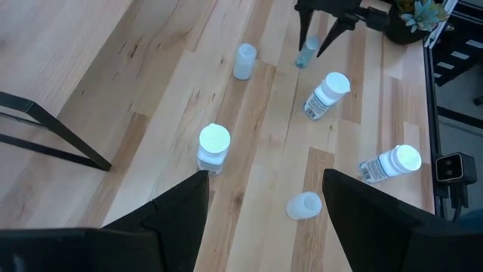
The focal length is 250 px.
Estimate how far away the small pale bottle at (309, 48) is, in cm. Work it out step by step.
Real size ≈ 6.4 cm
Edges: (299, 67), (316, 36)
Size in pixels = sqrt((316 - 299)^2 + (67 - 36)^2) = 35 px
Depth = focal length * real size / size in pixels = 250 * 6.4 / 35 = 45.7 cm
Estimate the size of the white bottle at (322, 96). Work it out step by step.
Real size ≈ 8.6 cm
Edges: (305, 112), (345, 77)
Size in pixels = sqrt((345 - 305)^2 + (112 - 77)^2) = 53 px
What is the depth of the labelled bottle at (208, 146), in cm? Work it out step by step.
Real size ≈ 3.5 cm
Edges: (199, 144), (226, 152)
Size in pixels = sqrt((226 - 199)^2 + (152 - 144)^2) = 28 px
Depth = focal length * real size / size in pixels = 250 * 3.5 / 28 = 31.2 cm
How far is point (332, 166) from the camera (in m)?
0.410
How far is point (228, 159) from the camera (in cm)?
38.6
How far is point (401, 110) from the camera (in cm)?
48.0
